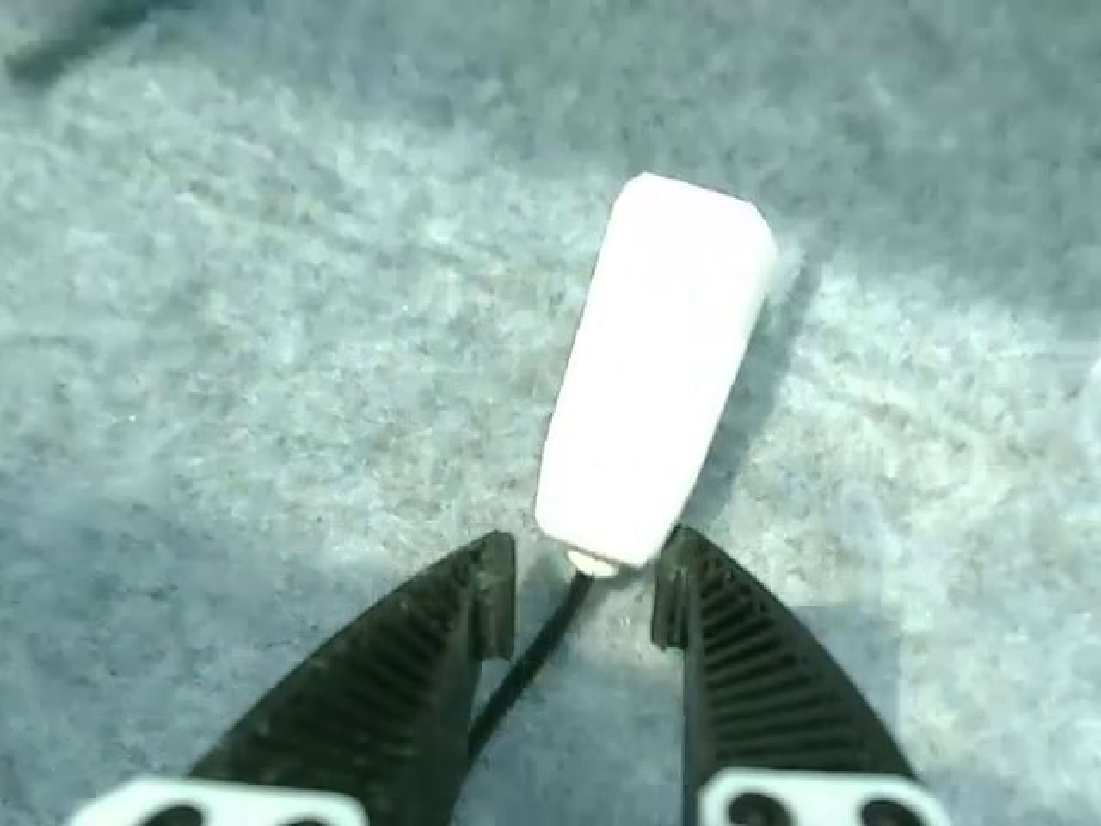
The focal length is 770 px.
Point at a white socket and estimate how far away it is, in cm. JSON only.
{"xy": [663, 369], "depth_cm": 11.0}
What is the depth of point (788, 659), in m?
0.097
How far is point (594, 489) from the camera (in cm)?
11.6
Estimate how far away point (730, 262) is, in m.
0.106
